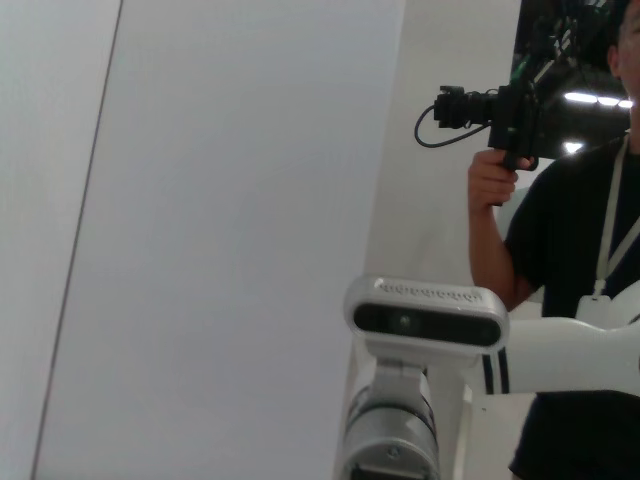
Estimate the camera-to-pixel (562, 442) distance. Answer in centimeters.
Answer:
95.9
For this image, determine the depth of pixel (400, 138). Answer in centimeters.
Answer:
174.4
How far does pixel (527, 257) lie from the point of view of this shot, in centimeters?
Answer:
101.2
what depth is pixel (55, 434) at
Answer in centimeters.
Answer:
78.3
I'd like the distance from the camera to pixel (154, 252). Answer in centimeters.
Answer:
80.6
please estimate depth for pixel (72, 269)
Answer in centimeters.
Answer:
79.8
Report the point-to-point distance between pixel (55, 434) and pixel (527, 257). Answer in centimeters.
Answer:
75.2
